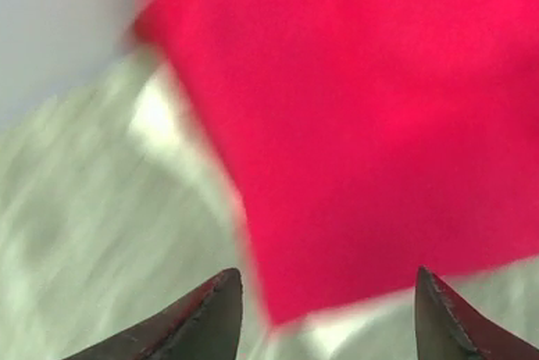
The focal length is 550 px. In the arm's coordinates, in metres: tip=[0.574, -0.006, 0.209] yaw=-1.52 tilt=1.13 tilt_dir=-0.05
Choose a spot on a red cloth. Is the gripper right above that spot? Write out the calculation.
Red cloth: pixel (392, 95)
Going straight down, the gripper lands at: (282, 318)
Error right in the image: about 0.057 m
Error up in the image: about 0.126 m
Image right, in the arm's axes = (cos(yaw), sin(yaw)) = (cos(-1.52), sin(-1.52)) = (0.051, -0.999)
Image up, in the arm's axes = (-sin(yaw), cos(yaw)) = (0.999, 0.051)
Move = error right * image right + error up * image up = 0.057 * (0.051, -0.999) + 0.126 * (0.999, 0.051) = (0.129, -0.051) m
New position = tip + move = (0.574, -0.006) + (0.129, -0.051) = (0.703, -0.057) m
Distance to move = sqrt(0.129^2 + (-0.051)^2) = 0.139 m
Lined up (within 0.02 m)? 0.139 >= 0.02, so no
